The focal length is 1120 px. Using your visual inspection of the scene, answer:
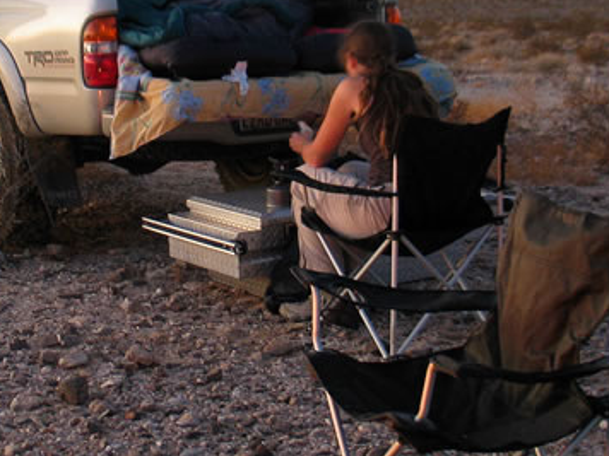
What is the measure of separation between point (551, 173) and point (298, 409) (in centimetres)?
498

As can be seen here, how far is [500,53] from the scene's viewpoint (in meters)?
22.8

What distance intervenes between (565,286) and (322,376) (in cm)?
66

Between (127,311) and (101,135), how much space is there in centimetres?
95

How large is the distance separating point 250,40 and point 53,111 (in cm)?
106

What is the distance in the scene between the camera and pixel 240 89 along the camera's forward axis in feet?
16.9

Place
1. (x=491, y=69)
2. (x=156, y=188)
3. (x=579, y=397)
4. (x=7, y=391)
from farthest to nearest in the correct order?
(x=491, y=69)
(x=156, y=188)
(x=7, y=391)
(x=579, y=397)

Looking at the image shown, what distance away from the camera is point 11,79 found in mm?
5720

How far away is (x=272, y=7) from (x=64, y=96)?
1.20m

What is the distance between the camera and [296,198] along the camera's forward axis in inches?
180

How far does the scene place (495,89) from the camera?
16.2m

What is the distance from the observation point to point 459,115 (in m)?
9.00

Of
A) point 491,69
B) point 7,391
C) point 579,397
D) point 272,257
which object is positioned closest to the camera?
point 579,397

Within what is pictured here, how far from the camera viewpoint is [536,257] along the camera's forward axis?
3.03 metres

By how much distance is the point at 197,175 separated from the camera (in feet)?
28.2

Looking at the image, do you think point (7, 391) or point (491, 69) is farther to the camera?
point (491, 69)

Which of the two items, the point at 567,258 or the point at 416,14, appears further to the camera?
the point at 416,14

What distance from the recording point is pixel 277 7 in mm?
5759

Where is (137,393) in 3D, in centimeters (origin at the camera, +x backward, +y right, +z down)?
(-408, -61, 60)

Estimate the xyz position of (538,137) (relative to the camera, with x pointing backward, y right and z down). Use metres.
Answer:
(-10.52, 2.13, -0.84)

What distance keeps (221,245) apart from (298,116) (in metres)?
0.83

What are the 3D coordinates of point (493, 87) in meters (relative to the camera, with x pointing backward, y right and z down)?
(-16.48, 2.72, -2.04)

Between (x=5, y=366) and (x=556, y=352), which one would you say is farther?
(x=5, y=366)
